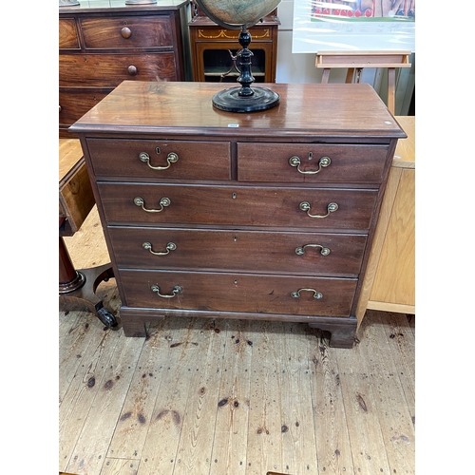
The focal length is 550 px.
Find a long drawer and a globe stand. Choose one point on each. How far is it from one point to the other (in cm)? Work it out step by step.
Long drawer: pixel (238, 205), depth: about 178.6 cm
Globe stand: pixel (245, 90), depth: about 183.2 cm
Difference in the image plane: about 38.8 cm
Depth difference = 183.2 - 178.6 = 4.6 cm
Distance = sqrt(difference in the image plane^2 + depth difference^2) = sqrt(38.8^2 + 4.6^2) = 39.1 cm
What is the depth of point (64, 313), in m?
2.336
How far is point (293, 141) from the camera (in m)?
1.652
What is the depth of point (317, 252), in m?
1.867
